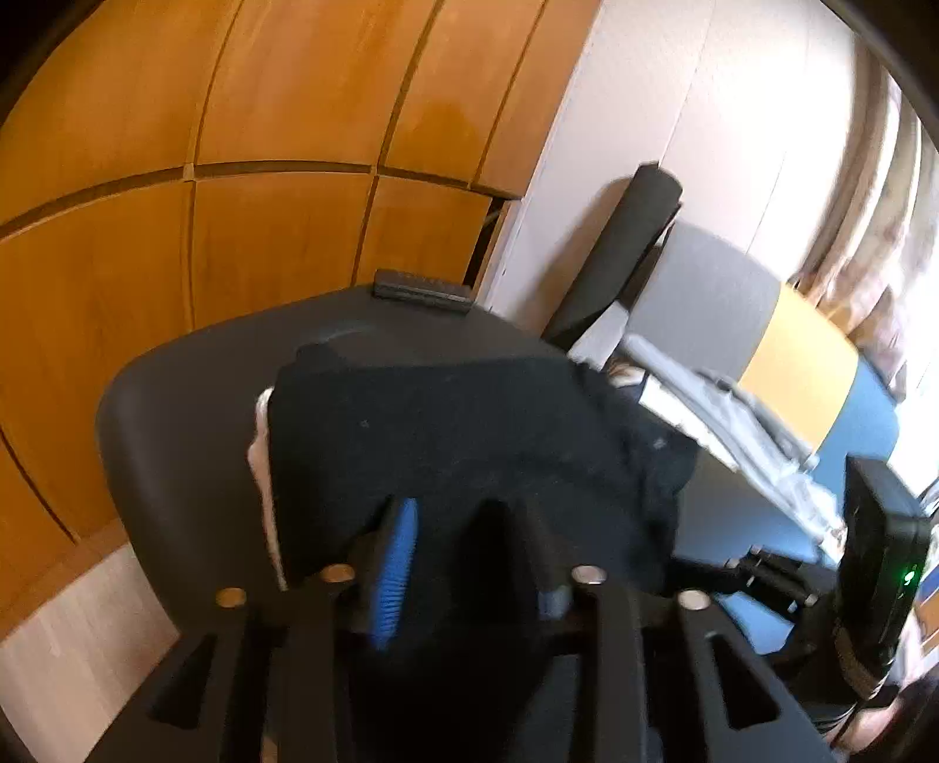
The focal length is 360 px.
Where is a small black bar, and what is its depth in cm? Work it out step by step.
Position in the image: (422, 290)
Opposite edges: (373, 282), (474, 301)
Size in the image = √((474 − 373)² + (301 − 282)²) = 103 px
Actual size ≈ 15.4 cm
Depth = focal length × actual size ÷ size in the image = 360 × 15.4 ÷ 103 = 53.8 cm
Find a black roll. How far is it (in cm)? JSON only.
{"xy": [622, 252], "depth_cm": 91.2}
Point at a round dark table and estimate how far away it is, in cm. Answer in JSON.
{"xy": [176, 411], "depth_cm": 23.8}
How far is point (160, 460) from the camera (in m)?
0.200
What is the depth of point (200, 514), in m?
0.188
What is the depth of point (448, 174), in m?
0.730
